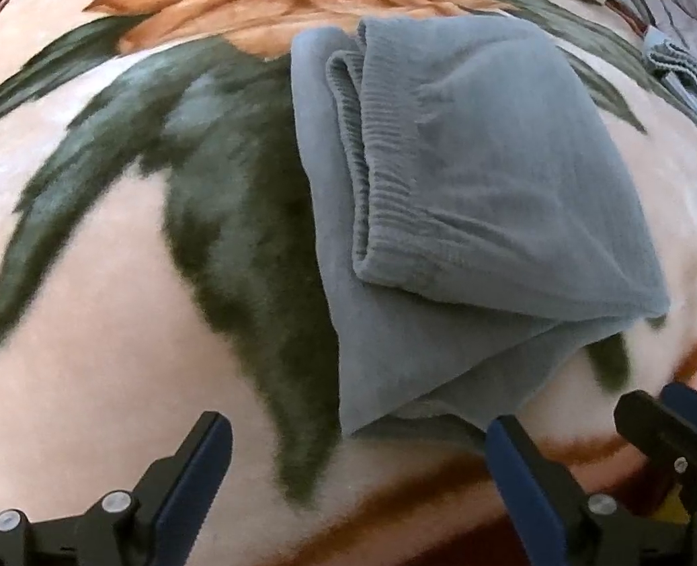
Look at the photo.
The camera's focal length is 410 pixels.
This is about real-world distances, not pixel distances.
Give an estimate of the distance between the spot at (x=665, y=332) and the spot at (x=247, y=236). 228 millimetres.
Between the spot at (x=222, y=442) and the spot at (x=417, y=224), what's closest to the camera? The spot at (x=222, y=442).
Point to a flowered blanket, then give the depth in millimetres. (x=58, y=268), 157 millimetres
